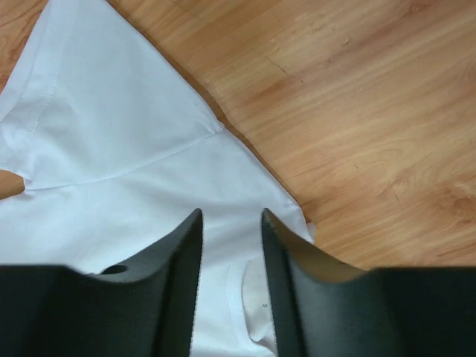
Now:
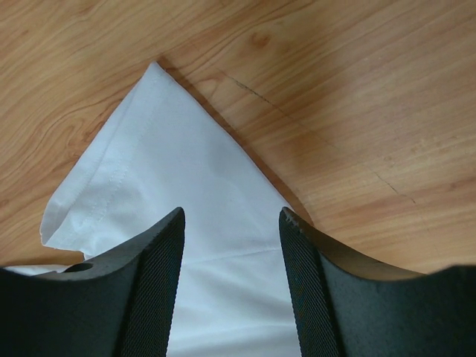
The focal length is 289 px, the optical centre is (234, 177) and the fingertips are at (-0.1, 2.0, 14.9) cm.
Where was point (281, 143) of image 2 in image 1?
[186, 38]
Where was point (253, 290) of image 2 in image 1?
[184, 193]
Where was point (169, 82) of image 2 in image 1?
out of view
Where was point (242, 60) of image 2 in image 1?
out of view
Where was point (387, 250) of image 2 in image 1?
[289, 133]
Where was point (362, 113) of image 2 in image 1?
[248, 1]
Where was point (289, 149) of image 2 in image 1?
[193, 44]
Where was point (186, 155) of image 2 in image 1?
[108, 61]
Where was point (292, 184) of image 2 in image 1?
[201, 78]
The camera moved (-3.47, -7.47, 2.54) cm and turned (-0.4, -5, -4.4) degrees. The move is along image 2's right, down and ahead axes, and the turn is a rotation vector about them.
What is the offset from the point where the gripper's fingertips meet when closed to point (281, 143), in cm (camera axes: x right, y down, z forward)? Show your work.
Match in image 1: (186, 38)
Lens distortion: small
Without the rotation = (186, 38) rotated by (0.4, 5, 4.4) degrees = (222, 34)
Disparity in y = 34 − 143 = -109 px
Pixels from centre = 34 − 177 = -143 px
Depth = (focal length × move down − pixels from centre × move ahead) ÷ disparity = (289 × (-7.47) − (-143) × 2.54) ÷ (-109) = (-2158.83 − (-363.22)) ÷ (-109) = -1795.61 ÷ (-109) = 16.5 cm
Right of the camera = (x − centre x) × depth ÷ focal length = (281 − 234) × 16.5 ÷ 289 = 2.7 cm
Down from the camera = (y − centre y) × depth ÷ focal length = (143 − 177) × 16.5 ÷ 289 = -1.9 cm
Offset = (right, down, depth) − fingertips = (2.7, -1.9, 16.5) − (-0.1, 2.0, 14.9) = (2.8, -3.9, 1.6) cm
Would closing now pinch that exact spot? no
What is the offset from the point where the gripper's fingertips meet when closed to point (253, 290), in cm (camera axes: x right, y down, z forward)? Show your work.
Match in image 1: (184, 193)
Lens distortion: small
Without the rotation = (184, 193) rotated by (0.4, 5, 4.4) degrees = (209, 188)
Disparity in y = 188 − 290 = -102 px
Pixels from centre = 188 − 177 = 11 px
Depth = (focal length × move down − pixels from centre × move ahead) ÷ disparity = (289 × (-7.47) − 11 × 2.54) ÷ (-102) = (-2158.83 − 27.94) ÷ (-102) = -2186.77 ÷ (-102) = 21.4 cm
Right of the camera = (x − centre x) × depth ÷ focal length = (253 − 234) × 21.4 ÷ 289 = 1.4 cm
Down from the camera = (y − centre y) × depth ÷ focal length = (290 − 177) × 21.4 ÷ 289 = 8.4 cm
Offset = (right, down, depth) − fingertips = (1.4, 8.4, 21.4) − (-0.1, 2.0, 14.9) = (1.5, 6.4, 6.5) cm
Would closing now pinch that exact spot? no
